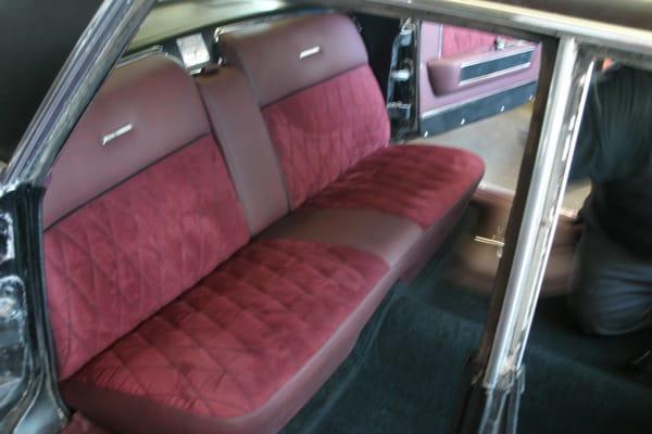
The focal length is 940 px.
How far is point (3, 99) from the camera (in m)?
1.343
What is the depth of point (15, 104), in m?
1.345
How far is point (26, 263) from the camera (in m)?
1.448
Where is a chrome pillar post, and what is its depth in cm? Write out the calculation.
Pixel: (541, 209)
Endpoints: (492, 388), (577, 43)
Size in the image = √((577 - 492)² + (388 - 43)²) = 355 px
Actual size ≈ 43.0 cm
Depth = focal length · actual size / size in the image = 940 · 43.0 / 355 = 113.9 cm
